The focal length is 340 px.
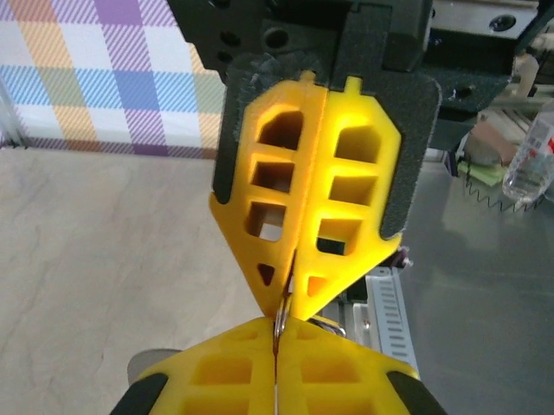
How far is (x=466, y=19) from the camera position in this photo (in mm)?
91

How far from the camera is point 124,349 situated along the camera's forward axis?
0.411 m

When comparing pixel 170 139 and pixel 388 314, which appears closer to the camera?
pixel 388 314

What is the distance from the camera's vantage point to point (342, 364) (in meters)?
0.071

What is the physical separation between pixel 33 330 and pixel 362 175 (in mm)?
502

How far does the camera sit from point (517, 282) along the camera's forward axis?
0.499 m

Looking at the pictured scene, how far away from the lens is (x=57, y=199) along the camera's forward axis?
63.8 cm

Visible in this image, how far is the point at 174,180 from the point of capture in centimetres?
68.9

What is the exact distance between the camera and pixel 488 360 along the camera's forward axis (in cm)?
40.9

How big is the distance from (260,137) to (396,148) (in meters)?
0.034

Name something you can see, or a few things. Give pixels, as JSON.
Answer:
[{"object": "keyring", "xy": [281, 319]}]

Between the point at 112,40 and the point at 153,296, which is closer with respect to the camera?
the point at 153,296

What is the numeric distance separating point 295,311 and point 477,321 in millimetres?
464

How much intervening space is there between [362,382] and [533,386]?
464 mm

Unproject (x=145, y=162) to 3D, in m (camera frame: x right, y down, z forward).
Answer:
(-0.276, -0.100, 0.741)

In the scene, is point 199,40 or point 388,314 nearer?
point 199,40

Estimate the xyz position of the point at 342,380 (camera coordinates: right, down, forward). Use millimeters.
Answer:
(15, 36, 70)

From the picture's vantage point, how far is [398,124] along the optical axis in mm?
82
